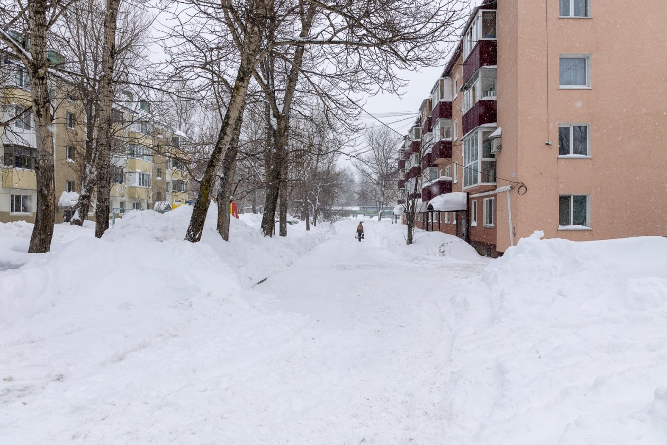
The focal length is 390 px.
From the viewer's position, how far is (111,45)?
8789 mm

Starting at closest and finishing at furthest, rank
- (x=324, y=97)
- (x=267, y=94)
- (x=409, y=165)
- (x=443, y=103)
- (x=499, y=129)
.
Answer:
1. (x=324, y=97)
2. (x=267, y=94)
3. (x=499, y=129)
4. (x=443, y=103)
5. (x=409, y=165)

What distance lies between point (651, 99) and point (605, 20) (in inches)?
132

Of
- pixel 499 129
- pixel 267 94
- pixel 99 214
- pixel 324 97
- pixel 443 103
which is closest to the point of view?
pixel 99 214

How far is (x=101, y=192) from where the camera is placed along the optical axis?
930cm

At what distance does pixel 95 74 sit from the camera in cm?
1205

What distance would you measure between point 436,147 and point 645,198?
11.5 m

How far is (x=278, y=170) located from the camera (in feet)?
49.3

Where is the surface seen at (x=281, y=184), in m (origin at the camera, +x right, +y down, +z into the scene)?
(-2.22, -1.63, 16.69)

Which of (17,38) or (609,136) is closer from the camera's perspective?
(17,38)

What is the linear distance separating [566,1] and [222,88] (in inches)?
517

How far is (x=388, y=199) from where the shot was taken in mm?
66062

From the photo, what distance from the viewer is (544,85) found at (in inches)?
568

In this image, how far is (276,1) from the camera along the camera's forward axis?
746 centimetres

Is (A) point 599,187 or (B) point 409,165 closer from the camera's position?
(A) point 599,187

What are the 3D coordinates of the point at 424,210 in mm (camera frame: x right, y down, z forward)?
(6375, -874, 27219)

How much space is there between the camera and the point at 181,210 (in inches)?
508

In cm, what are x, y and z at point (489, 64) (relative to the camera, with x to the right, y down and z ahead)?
(671, -678, 1662)

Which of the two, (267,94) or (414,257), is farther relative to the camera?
(414,257)

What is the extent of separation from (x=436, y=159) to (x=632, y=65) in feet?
37.6

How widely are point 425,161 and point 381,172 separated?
8961mm

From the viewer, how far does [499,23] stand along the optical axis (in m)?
16.4

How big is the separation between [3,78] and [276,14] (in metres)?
6.88
